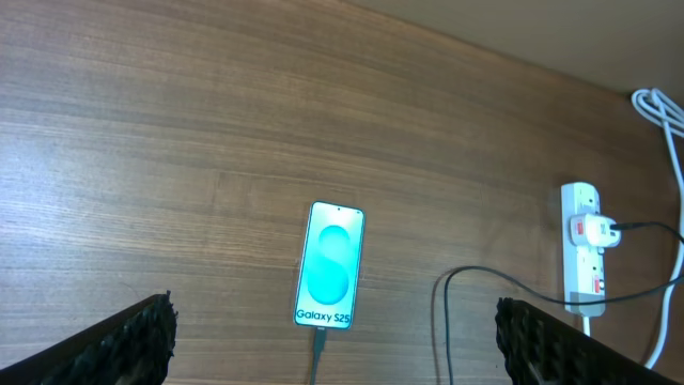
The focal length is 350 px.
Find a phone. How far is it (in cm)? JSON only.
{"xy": [331, 256], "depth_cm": 42.3}
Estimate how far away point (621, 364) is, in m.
0.06
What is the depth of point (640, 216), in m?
0.63
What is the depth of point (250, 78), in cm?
44.4
